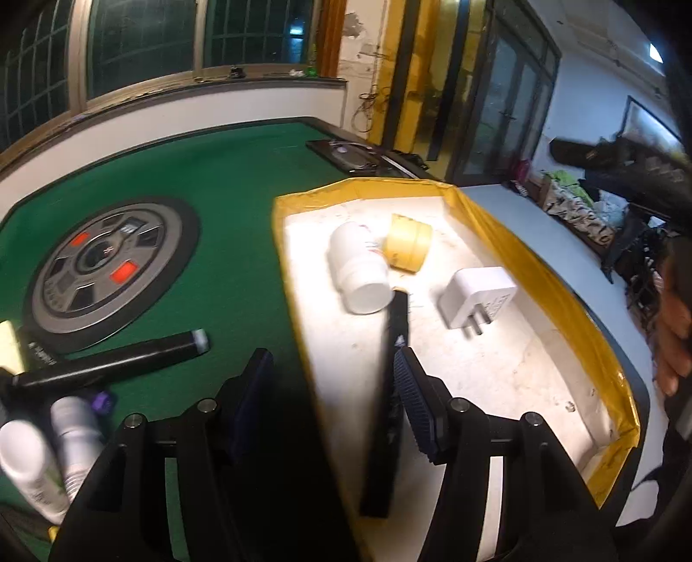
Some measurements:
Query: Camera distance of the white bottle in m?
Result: Approximately 0.16 m.
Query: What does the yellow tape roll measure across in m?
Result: Looks like 0.03 m.
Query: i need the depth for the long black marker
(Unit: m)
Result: Approximately 0.12 m.
